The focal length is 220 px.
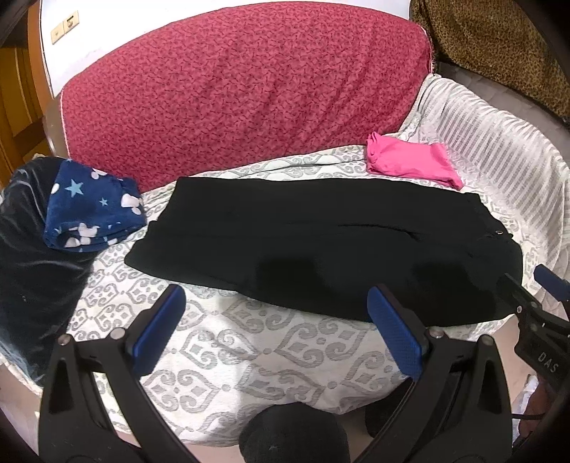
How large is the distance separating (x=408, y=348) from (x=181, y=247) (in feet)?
1.381

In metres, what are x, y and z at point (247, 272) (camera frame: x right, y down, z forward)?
(-0.048, 0.070, 0.345)

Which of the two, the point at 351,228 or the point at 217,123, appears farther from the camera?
the point at 217,123

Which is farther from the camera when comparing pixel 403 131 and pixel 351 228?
pixel 403 131

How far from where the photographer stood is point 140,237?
1.551ft

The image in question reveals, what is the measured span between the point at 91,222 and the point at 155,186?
24.4cm

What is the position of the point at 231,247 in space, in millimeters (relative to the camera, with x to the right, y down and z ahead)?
(-82, 34, 390)

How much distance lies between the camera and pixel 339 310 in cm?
27.0

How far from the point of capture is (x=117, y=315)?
29.6cm

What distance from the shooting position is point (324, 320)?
26.6cm

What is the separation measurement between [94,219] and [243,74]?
1.709 feet

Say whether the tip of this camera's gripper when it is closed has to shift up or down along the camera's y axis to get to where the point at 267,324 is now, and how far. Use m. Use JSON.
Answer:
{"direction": "down", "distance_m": 0.094}

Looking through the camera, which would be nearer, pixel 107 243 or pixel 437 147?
pixel 107 243

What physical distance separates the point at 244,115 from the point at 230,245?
13.83 inches

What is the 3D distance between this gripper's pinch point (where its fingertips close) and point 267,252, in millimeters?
238

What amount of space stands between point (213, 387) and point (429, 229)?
409 millimetres

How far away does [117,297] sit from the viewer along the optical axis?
0.330m

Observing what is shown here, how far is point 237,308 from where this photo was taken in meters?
0.300

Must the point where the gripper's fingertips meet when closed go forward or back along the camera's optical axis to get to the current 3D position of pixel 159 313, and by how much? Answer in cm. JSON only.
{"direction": "back", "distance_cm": 5.1}

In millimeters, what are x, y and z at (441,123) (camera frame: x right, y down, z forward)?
(534, -342, 512)

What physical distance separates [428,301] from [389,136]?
581 millimetres

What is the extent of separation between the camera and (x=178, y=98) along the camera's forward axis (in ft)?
1.510

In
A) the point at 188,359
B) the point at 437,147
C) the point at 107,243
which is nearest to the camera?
the point at 188,359

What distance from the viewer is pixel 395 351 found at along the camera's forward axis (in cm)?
7.3

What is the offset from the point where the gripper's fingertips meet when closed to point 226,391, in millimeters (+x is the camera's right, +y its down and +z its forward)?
(-59, 153, 70)

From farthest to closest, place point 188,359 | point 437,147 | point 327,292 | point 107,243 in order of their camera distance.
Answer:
point 437,147 → point 107,243 → point 327,292 → point 188,359

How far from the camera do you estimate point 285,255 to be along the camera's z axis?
14.01 inches
